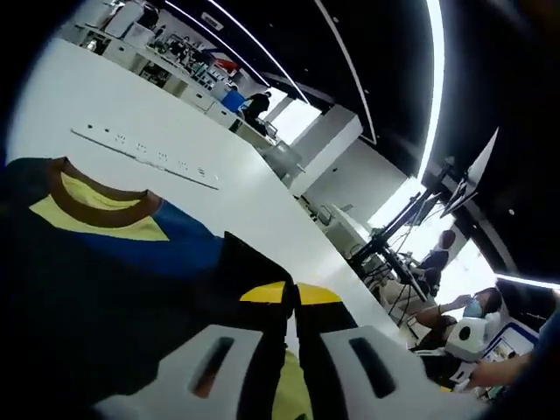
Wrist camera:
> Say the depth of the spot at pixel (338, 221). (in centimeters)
Looks like 224.4 centimeters.
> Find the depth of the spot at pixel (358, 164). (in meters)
It's about 4.743 meters away.
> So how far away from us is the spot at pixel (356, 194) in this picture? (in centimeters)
It's about 461.8 centimeters away.
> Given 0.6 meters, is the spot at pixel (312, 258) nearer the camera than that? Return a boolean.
true
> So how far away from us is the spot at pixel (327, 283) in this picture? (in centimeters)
Estimated at 35.5 centimeters.
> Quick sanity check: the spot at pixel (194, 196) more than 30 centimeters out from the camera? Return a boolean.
false
